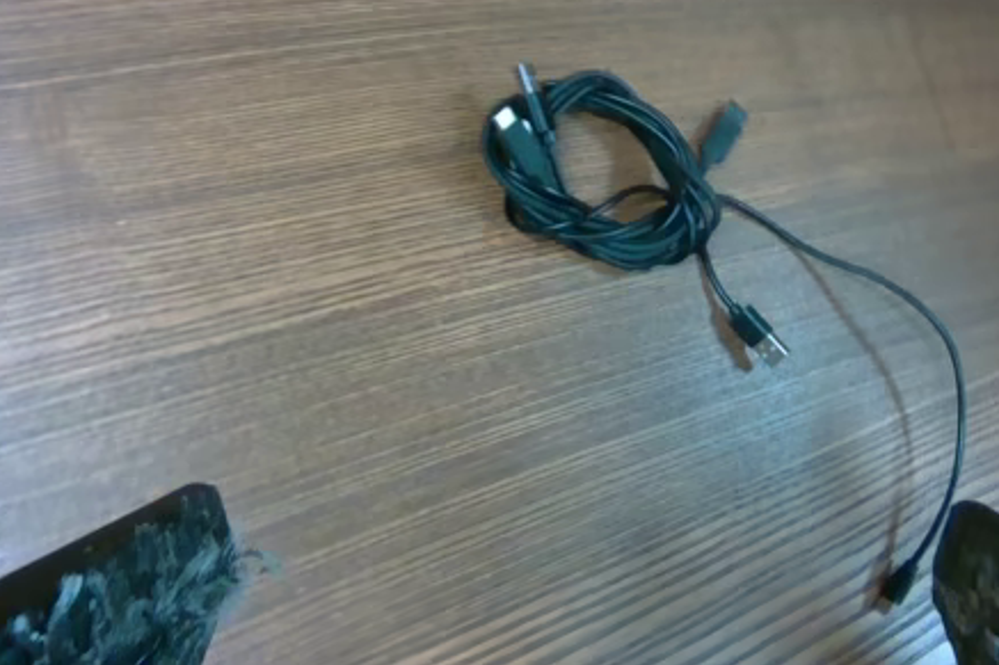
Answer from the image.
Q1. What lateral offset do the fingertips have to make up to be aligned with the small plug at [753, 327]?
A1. 0.07 metres right

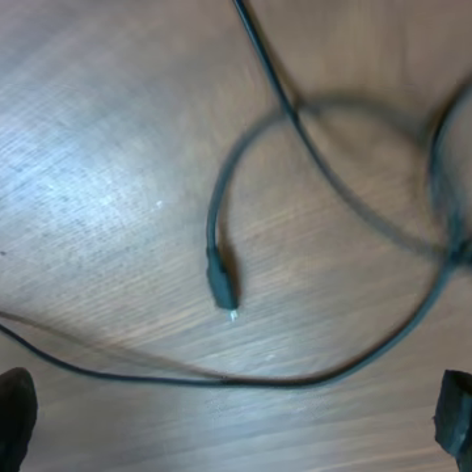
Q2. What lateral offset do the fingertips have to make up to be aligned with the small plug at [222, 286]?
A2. 0.01 metres left

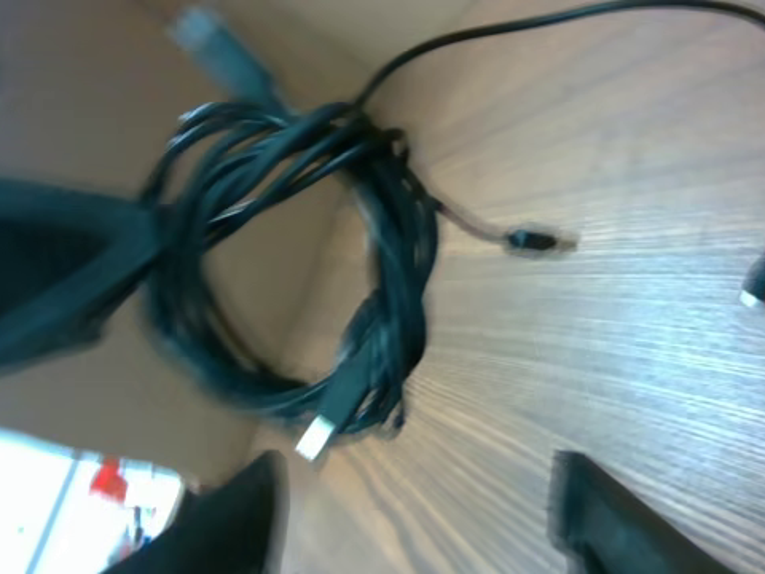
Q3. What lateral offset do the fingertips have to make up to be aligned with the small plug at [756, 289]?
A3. 0.16 metres right

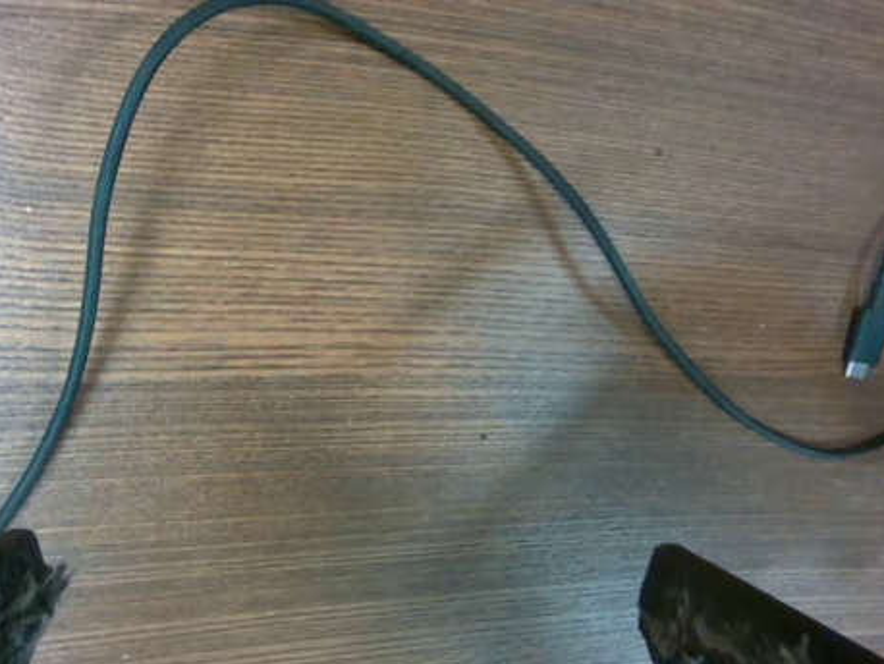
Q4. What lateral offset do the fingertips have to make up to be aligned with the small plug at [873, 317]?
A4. 0.22 metres right

